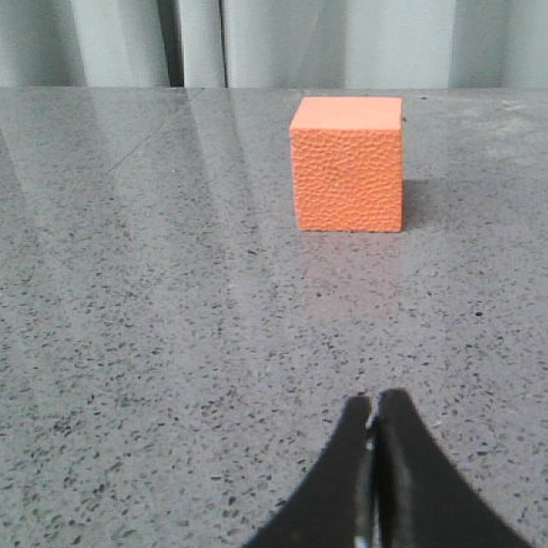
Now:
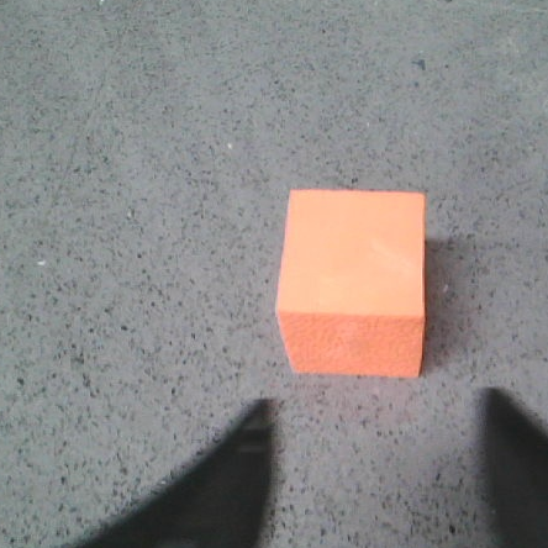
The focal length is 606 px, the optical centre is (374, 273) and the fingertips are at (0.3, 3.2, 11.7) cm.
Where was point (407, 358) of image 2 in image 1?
[391, 196]
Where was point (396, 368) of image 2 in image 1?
[382, 215]
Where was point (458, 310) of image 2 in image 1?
[434, 206]
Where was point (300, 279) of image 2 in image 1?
[309, 117]
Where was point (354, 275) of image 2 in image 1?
[350, 116]
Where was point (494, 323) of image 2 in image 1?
[462, 211]
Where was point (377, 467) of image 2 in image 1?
[364, 268]
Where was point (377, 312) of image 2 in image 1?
[365, 128]
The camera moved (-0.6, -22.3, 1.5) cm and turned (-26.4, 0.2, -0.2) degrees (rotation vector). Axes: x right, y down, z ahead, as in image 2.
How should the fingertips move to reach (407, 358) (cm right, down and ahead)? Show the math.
In image 1: (391, 196)
Lens distortion: small
With the camera's turn undone = (391, 196) rotated by (26.4, -0.2, 0.2) degrees = (393, -130)
Shift in y = -130 - 358 = -488 px
Pixels from centre = -130 - 273 = -403 px
Depth = (focal length * move down - pixels from centre * move ahead) / shift = (606 * (-22.3) - (-403) * 1.5) / (-488) = (-13513.8 - (-604.5)) / (-488) = -12909.3 / (-488) = 26.5 cm
Right of the camera = (x - centre x) * depth / focal length = (407 - 374) * 26.5 / 606 = 1.4 cm
Down from the camera = (y - centre y) * depth / focal length = (358 - 273) * 26.5 / 606 = 3.7 cm
From the fingertips = (right, down, depth) - fingertips = (1.4, 3.7, 26.5) - (0.3, 3.2, 11.7) = (1.1, 0.5, 14.8) cm
If I closed now, would that point be between the fingertips? no
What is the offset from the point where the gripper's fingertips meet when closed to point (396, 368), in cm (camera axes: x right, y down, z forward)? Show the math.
In image 1: (382, 215)
Lens distortion: small
With the camera's turn undone = (382, 215) rotated by (26.4, -0.2, 0.2) degrees = (382, -104)
Shift in y = -104 - 368 = -472 px
Pixels from centre = -104 - 273 = -377 px
Depth = (focal length * move down - pixels from centre * move ahead) / shift = (606 * (-22.3) - (-377) * 1.5) / (-472) = (-13513.8 - (-565.5)) / (-472) = -12948.3 / (-472) = 27.4 cm
Right of the camera = (x - centre x) * depth / focal length = (396 - 374) * 27.4 / 606 = 1.0 cm
Down from the camera = (y - centre y) * depth / focal length = (368 - 273) * 27.4 / 606 = 4.3 cm
From the fingertips = (right, down, depth) - fingertips = (1.0, 4.3, 27.4) - (0.3, 3.2, 11.7) = (0.7, 1.1, 15.7) cm
If I closed now, would that point be between the fingertips? no
